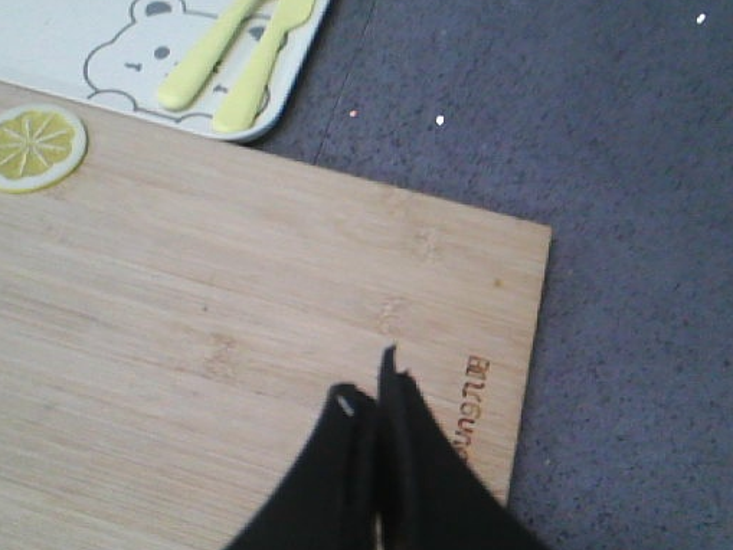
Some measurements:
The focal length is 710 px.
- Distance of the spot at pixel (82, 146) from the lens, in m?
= 0.381
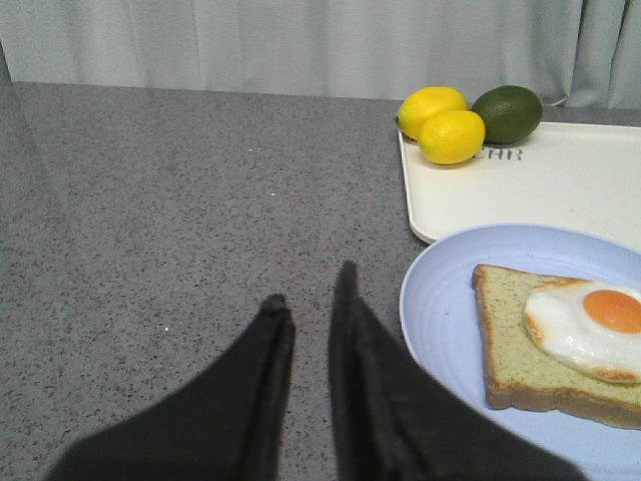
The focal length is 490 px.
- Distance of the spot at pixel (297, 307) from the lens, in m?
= 0.368
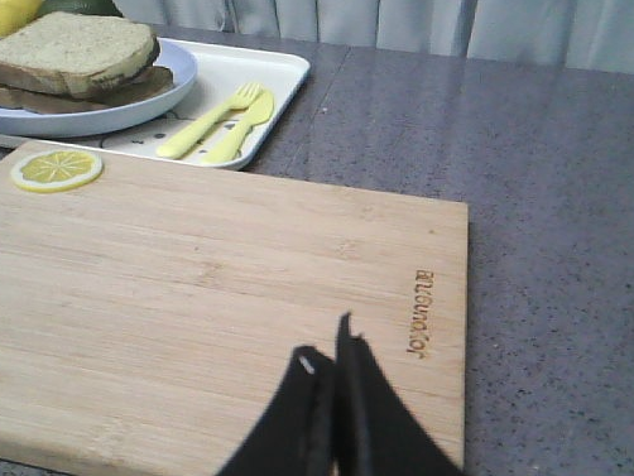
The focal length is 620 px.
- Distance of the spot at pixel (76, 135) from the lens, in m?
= 0.489
